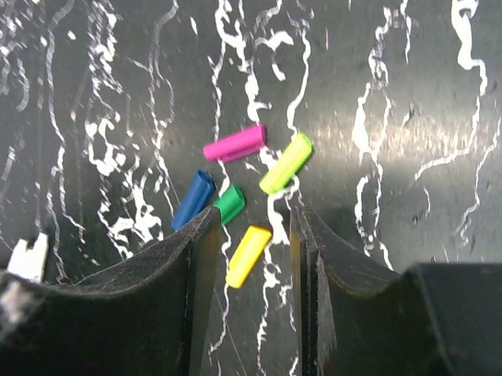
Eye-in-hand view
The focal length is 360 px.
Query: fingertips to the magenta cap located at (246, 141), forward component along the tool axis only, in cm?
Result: Approximately 7.6 centimeters
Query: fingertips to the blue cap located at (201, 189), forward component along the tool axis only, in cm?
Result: Approximately 5.8 centimeters
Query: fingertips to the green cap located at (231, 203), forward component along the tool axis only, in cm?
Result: Approximately 4.8 centimeters
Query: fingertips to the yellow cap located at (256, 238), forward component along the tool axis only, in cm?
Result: Approximately 2.9 centimeters
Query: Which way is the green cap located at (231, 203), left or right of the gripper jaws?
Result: Left
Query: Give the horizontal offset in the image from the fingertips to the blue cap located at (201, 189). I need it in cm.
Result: Left 3.8 centimeters
